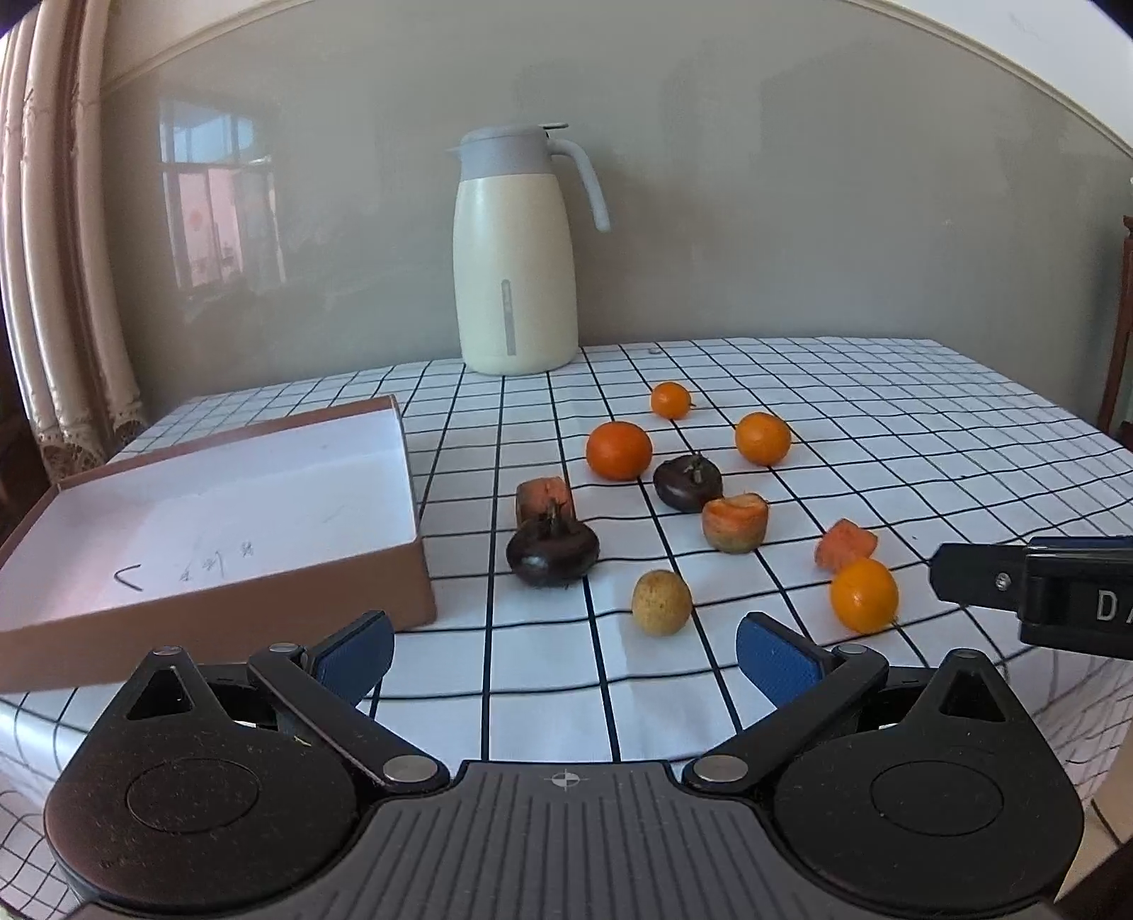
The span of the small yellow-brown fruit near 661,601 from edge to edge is 2.6 centimetres.
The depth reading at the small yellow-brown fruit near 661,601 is 21.3 centimetres.
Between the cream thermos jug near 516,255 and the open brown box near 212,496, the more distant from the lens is the cream thermos jug.
